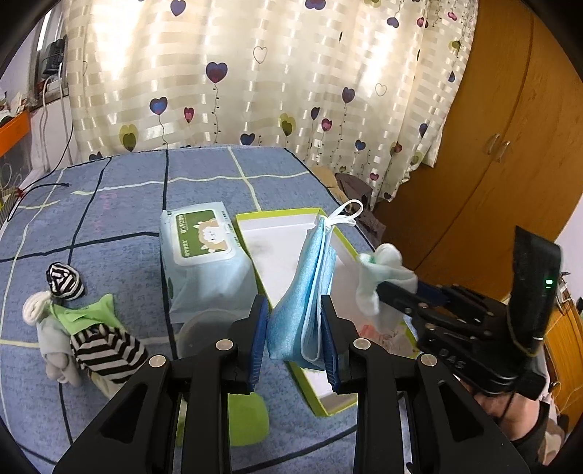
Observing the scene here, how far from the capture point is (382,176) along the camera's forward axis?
36.03 inches

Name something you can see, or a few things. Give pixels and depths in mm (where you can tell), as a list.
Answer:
- folded blue face mask (302, 292): 110 mm
- green cloth (80, 328)
- sock (383, 277): 188 mm

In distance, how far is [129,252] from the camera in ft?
0.840

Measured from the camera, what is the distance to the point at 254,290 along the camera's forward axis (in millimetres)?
224

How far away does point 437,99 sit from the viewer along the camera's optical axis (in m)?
0.602

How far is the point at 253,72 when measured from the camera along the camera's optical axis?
0.457 meters

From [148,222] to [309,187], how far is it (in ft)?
1.083

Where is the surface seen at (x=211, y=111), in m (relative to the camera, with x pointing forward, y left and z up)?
(0.537, 0.226, 0.384)

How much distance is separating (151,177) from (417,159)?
96.4 cm

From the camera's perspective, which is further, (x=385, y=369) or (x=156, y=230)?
(x=156, y=230)

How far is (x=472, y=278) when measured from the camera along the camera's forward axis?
71.8 cm

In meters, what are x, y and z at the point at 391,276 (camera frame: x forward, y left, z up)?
(0.186, -0.091, -0.028)

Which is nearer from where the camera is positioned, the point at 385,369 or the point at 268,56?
the point at 385,369

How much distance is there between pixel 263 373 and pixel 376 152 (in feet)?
2.986

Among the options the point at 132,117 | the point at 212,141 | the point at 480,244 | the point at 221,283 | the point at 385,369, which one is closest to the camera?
the point at 385,369

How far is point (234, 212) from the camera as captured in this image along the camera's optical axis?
368mm

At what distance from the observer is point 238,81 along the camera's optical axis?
47.6cm

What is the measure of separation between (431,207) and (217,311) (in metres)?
0.997
